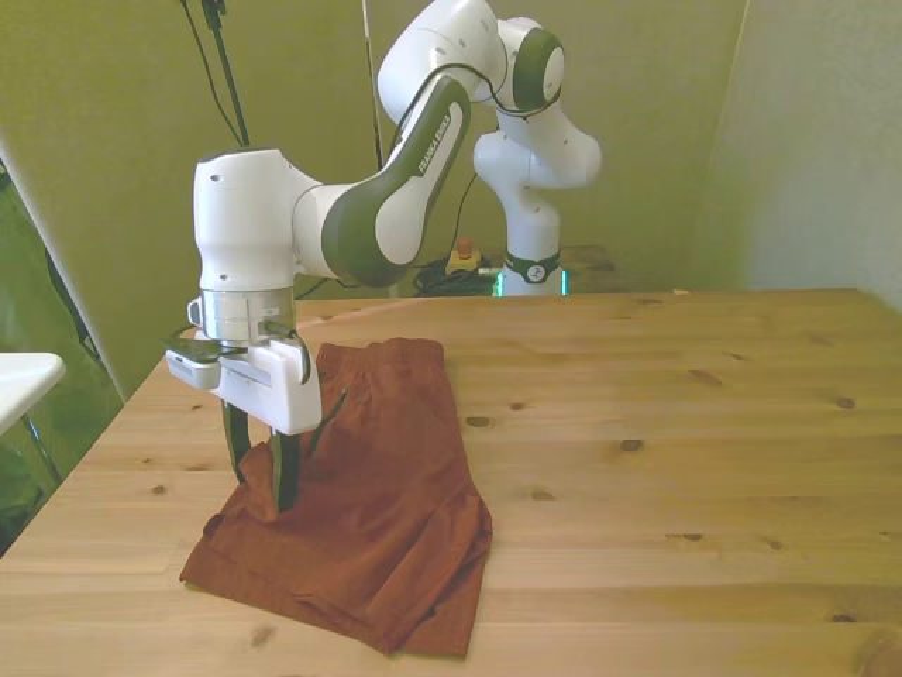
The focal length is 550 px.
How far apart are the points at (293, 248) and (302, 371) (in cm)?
14.1
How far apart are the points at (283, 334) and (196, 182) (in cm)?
15.7
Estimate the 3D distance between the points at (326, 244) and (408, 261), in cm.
7.8
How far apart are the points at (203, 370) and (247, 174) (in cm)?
23.9
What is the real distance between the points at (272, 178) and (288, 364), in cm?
17.0
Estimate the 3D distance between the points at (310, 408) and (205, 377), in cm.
18.3
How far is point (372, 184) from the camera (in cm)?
51.1
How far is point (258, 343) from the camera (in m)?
0.510
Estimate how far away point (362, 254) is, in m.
0.501
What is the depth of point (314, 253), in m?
0.536
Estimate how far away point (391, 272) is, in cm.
52.3
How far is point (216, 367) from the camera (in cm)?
58.5
